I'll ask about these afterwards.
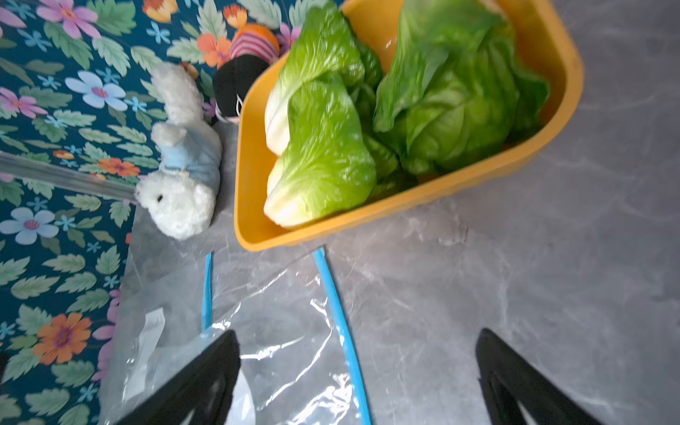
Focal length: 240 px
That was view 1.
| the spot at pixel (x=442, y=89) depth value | 16.4 centimeters. |
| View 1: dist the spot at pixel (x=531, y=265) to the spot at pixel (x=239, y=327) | 38.4 centimeters. |
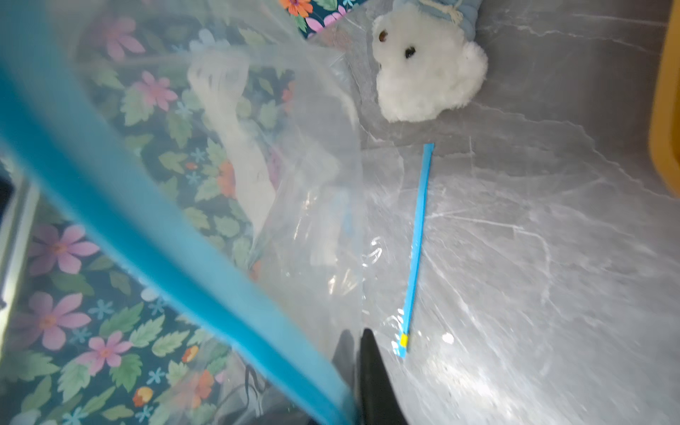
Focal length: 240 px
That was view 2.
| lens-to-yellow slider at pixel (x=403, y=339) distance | 31.1 centimeters. |
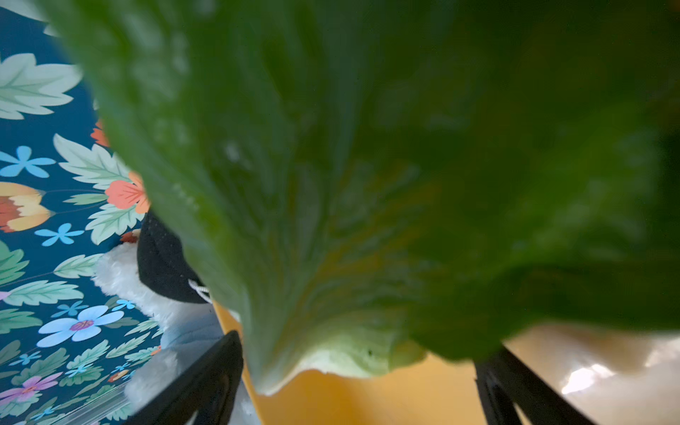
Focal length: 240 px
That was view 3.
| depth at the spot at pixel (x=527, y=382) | 6.5 centimeters. |
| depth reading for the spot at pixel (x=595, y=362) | 8.7 centimeters. |
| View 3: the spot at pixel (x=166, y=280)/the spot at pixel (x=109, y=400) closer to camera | The spot at pixel (x=166, y=280). |
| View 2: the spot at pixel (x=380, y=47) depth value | 27.1 centimeters. |
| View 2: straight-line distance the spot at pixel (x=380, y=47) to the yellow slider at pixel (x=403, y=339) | 33.6 centimeters. |
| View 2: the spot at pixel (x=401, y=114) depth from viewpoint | 29.5 centimeters. |
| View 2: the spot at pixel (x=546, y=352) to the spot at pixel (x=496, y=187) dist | 15.3 centimeters. |
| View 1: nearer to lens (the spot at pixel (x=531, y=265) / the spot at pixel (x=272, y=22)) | The spot at pixel (x=531, y=265). |
